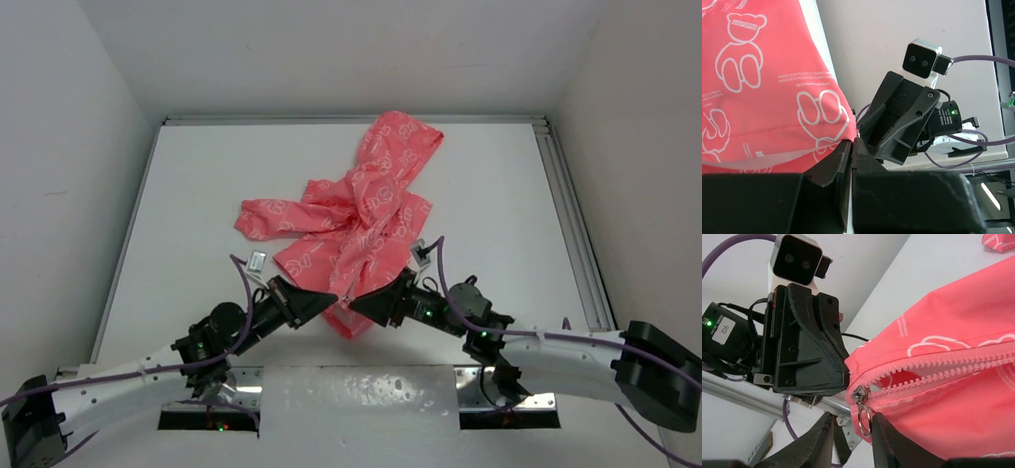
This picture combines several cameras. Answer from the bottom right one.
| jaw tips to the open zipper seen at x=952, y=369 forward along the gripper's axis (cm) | 2.2 |
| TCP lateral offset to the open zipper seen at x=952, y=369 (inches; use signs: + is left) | -2.4 |
